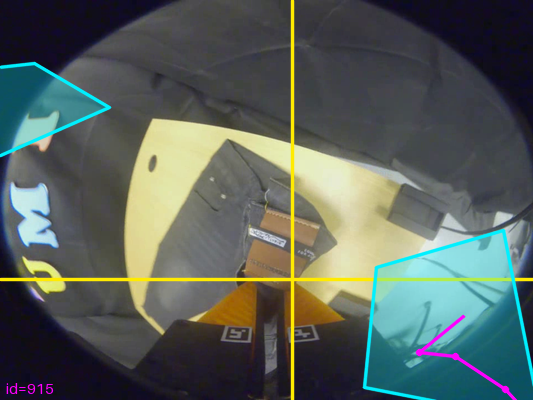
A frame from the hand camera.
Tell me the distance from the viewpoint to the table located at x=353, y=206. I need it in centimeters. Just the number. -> 15.6
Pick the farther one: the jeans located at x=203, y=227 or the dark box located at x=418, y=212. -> jeans
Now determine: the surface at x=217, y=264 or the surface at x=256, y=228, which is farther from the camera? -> surface at x=217, y=264
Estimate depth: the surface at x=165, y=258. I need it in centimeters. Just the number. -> 32.1
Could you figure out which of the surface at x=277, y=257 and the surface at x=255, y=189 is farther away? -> surface at x=255, y=189
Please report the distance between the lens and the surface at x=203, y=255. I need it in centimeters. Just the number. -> 25.6
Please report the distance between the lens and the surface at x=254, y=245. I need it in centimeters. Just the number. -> 11.4
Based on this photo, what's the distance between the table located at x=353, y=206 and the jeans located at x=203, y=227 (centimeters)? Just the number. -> 20.7
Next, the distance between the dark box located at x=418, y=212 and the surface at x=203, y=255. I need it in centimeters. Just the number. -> 29.0
